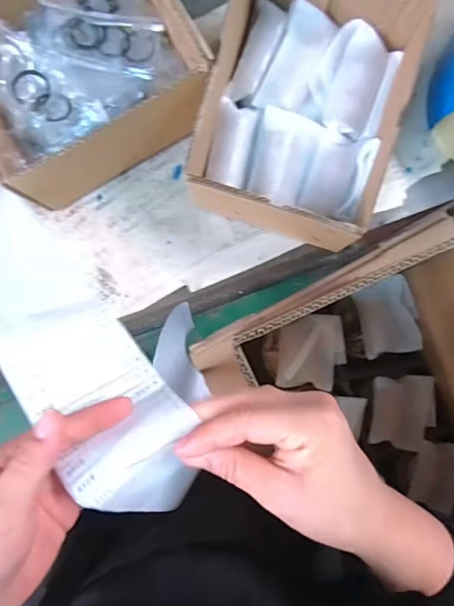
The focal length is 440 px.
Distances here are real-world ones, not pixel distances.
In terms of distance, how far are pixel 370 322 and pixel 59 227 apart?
0.37 metres

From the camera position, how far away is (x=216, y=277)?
43.9 centimetres

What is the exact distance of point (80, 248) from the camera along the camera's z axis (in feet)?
1.45

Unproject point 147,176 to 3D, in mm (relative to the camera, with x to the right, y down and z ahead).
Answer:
(-75, -118, 447)

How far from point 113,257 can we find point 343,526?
0.33 m

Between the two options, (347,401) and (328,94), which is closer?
(328,94)

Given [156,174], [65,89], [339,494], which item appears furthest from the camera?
[156,174]

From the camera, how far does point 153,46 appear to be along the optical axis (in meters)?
0.41

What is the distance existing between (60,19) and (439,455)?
608 millimetres

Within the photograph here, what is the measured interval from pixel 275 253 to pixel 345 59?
0.18m

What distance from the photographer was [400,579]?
0.741 ft

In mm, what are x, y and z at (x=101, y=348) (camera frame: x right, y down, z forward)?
(-89, 35, 316)

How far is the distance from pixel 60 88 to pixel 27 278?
160mm

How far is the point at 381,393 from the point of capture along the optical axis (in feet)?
1.77

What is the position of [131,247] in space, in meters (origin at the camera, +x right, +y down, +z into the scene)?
(-0.092, -0.051, 0.447)

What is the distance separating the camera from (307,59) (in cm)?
41.3

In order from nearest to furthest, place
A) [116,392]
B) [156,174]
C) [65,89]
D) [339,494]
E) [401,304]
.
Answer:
[339,494] → [116,392] → [65,89] → [156,174] → [401,304]

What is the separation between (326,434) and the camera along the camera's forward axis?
21.4 centimetres

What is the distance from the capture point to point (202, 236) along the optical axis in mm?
440

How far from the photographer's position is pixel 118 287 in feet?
1.45

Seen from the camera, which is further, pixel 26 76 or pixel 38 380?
pixel 26 76

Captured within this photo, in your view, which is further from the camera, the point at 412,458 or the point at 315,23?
the point at 412,458

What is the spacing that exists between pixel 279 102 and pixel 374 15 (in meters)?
0.11
